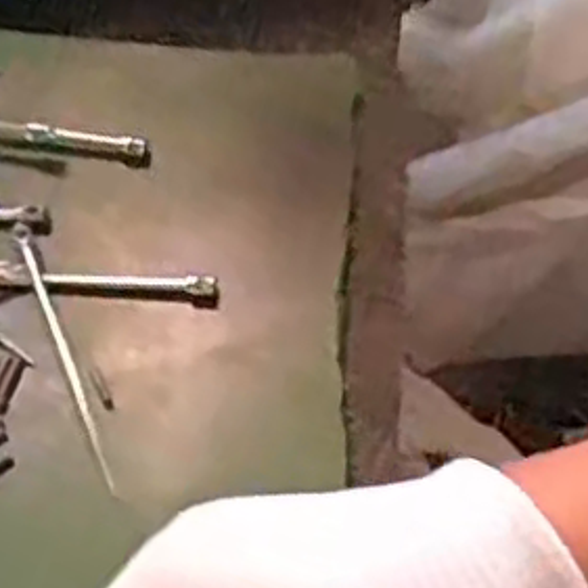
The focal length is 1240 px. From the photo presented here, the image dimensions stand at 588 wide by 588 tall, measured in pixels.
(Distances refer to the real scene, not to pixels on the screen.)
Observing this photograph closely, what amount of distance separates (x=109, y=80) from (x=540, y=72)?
0.284 meters

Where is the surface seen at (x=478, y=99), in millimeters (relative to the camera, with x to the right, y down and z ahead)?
(95, -100, 633)

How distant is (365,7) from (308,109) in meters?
0.052

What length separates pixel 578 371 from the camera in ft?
2.467

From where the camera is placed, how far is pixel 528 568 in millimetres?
233

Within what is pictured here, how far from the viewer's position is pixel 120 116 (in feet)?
1.335

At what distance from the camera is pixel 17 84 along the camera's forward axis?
1.317 ft

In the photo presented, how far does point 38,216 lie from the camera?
1.223ft

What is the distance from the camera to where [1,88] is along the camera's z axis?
15.77 inches

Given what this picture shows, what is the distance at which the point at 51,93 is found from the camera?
15.86 inches

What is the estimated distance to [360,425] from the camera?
341mm

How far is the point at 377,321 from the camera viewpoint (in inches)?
14.25

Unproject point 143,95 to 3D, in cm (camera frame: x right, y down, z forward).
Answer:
(-4.9, -6.5, 40.7)

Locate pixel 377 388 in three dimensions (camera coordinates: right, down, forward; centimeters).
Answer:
(2.4, 2.7, 35.1)
